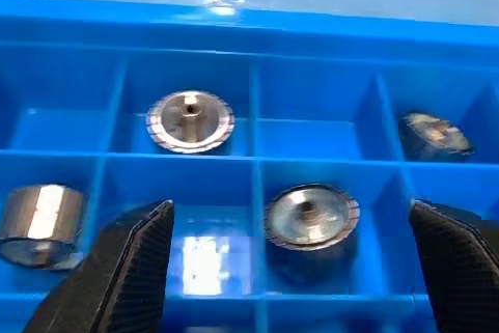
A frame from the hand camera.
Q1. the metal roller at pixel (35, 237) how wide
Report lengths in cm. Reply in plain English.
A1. The breadth of the metal roller at pixel (35, 237) is about 2.5 cm.

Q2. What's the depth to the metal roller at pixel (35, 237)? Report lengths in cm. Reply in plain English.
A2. The metal roller at pixel (35, 237) sits 13.0 cm from the camera.

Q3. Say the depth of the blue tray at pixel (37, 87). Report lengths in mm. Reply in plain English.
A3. From where the picture was taken, the blue tray at pixel (37, 87) is about 180 mm away.

